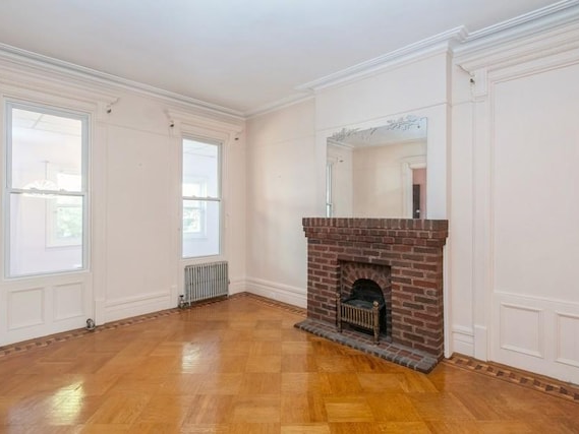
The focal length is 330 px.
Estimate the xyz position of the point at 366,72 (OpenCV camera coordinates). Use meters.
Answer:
(0.82, -1.52, 3.44)

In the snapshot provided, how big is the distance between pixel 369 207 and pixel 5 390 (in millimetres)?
3416

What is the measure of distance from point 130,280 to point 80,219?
36.0 inches

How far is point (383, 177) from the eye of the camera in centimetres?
337

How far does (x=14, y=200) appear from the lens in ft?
10.8

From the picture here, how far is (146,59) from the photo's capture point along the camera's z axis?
330cm

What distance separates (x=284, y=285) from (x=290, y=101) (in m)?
2.58

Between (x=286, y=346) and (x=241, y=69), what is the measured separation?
2934 mm

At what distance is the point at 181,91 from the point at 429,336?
3.98m

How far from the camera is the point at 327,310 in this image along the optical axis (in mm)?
3708

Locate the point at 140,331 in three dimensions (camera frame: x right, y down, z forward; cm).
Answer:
(-162, 126, 356)

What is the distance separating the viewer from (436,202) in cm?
301

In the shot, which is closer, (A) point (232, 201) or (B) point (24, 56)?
(B) point (24, 56)

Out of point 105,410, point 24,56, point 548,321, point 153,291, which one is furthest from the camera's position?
point 153,291

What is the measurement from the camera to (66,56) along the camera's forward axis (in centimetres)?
323

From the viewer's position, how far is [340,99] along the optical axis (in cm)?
373

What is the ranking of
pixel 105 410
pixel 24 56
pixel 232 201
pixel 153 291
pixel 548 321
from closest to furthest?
1. pixel 105 410
2. pixel 548 321
3. pixel 24 56
4. pixel 153 291
5. pixel 232 201

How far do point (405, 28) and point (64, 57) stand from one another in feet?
10.7

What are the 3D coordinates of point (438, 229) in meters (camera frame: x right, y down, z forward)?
(1.30, 0.11, 2.85)

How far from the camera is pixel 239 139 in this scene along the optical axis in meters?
5.16

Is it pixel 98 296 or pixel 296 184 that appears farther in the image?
pixel 296 184

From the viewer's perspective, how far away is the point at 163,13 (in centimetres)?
255
